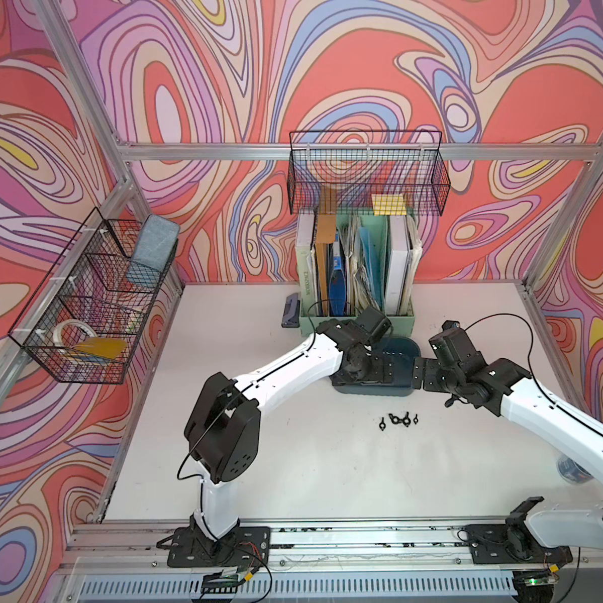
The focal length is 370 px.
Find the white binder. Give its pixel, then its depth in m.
(398, 248), 0.938 m
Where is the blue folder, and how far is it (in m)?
(337, 283), 0.978 m
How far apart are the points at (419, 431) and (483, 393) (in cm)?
38.4
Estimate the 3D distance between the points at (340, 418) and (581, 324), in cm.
70.6
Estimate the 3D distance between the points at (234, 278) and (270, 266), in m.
0.14
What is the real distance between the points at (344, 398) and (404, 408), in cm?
15.5
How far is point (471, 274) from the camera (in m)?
1.25
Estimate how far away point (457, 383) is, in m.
0.64
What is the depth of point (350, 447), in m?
0.89
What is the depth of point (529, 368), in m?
0.58
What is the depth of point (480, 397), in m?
0.57
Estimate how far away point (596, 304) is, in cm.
94.7
